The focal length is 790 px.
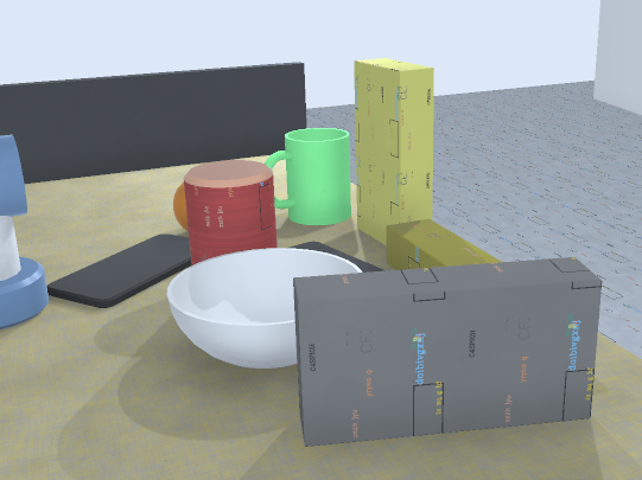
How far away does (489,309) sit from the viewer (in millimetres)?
457

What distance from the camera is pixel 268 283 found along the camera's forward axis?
2.114ft

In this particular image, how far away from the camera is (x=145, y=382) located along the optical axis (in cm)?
55.5

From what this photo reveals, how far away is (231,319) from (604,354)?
11.00 inches

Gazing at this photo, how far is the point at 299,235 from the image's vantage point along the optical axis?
83.4 cm

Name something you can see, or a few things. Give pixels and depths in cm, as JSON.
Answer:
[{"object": "box", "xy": [445, 349], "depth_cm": 46.3}, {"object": "bowl", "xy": [247, 300], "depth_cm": 63.7}, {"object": "phone", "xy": [125, 272], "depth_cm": 73.0}, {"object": "mug", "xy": [316, 176], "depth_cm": 84.3}]

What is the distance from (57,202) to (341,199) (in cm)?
36.4

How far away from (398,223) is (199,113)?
1.523ft

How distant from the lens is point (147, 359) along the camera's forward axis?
0.586m

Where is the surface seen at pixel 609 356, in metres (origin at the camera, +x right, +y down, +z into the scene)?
(0.206, 0.083, 0.564)

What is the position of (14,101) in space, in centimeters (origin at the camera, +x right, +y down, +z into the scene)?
(-39.4, -17.9, 103.0)

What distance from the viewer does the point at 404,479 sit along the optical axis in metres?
0.442

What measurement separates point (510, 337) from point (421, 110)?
0.319 m

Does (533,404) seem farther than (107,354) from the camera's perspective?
No

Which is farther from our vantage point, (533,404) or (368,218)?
(368,218)

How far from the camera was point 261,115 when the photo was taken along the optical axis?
3.786ft

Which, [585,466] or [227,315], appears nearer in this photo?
[585,466]

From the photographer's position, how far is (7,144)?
629mm
